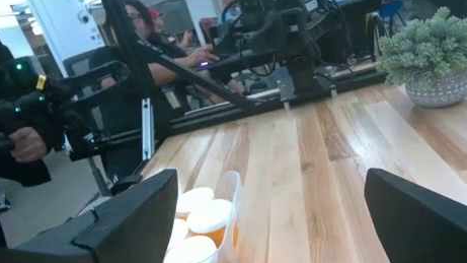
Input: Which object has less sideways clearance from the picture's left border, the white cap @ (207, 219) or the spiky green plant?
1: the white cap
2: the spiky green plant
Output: 1
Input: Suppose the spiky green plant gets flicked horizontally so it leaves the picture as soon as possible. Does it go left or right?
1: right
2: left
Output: 1
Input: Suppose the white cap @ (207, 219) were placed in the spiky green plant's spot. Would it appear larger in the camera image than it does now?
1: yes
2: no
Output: 2
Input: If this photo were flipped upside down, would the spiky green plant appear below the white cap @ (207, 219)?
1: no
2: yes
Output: 2
